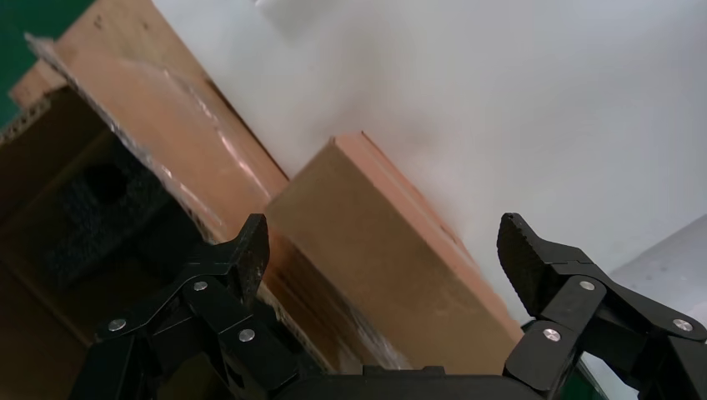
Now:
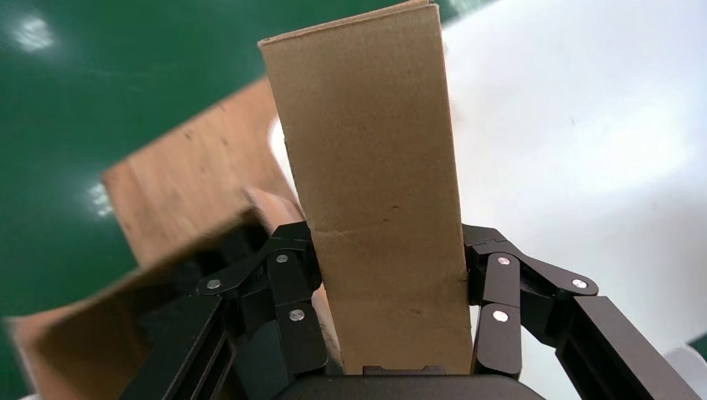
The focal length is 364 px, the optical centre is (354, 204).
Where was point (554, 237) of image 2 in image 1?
[572, 91]
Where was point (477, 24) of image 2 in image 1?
out of view
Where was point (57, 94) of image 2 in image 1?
out of view
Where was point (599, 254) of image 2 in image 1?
[634, 105]
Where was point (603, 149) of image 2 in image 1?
out of view
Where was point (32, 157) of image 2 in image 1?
out of view
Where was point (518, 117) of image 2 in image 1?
out of view
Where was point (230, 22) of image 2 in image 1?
out of view
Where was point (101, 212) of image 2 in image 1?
out of view
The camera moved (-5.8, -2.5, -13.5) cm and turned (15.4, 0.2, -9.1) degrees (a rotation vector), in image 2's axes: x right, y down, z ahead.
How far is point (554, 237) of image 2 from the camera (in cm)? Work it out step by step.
Same point in image 1: (572, 91)
Lens distortion: small
Corrected for the turn = (572, 91) rotated by (-15.4, -0.2, 9.1) degrees = (570, 226)
Shift in x = 570 - 554 = 16 px
Pixels from centre = 570 - 354 = 216 px
Depth = (focal length * move right - pixels from centre * move ahead) / shift = (364 * (-5.8) - 216 * (-13.5)) / 16 = (-2111.2 - (-2916)) / 16 = 804.8 / 16 = 50.3 cm
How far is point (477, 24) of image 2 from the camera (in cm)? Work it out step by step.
Same point in image 1: out of view, so can't triangulate
Depth by eye ~ 52.3 cm
